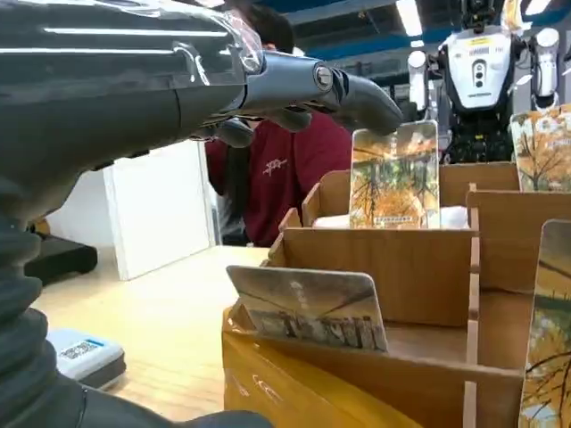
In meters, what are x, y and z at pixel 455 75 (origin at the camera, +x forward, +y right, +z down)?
(1.744, 0.794, -0.648)

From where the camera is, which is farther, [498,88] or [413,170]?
[498,88]

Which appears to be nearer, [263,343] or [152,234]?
[263,343]

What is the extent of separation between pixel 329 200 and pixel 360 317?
0.134 metres

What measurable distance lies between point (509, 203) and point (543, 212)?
0.048 ft

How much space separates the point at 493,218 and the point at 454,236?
0.099ft

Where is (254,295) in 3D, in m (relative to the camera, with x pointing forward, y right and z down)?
(0.133, -0.010, 0.028)

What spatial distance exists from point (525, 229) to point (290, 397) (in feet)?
0.432

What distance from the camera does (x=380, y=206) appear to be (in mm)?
218

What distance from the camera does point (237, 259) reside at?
1.947ft

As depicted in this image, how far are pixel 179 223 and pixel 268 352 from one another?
486mm

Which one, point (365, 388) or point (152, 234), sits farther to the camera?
point (152, 234)

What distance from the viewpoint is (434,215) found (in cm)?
20.1

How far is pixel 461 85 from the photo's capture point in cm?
172.9

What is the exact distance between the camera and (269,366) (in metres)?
0.134

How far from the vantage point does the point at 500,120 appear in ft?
5.745

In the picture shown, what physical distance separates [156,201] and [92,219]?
0.280m

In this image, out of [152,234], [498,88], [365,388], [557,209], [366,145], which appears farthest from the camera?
[498,88]

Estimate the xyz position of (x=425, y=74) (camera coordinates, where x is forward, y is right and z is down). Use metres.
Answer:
(1.882, 0.701, -0.700)

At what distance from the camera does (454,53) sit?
1.746 metres

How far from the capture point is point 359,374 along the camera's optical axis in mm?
124

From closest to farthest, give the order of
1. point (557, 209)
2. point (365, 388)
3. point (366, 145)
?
point (365, 388), point (557, 209), point (366, 145)

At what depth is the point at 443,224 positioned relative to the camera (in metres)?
0.198
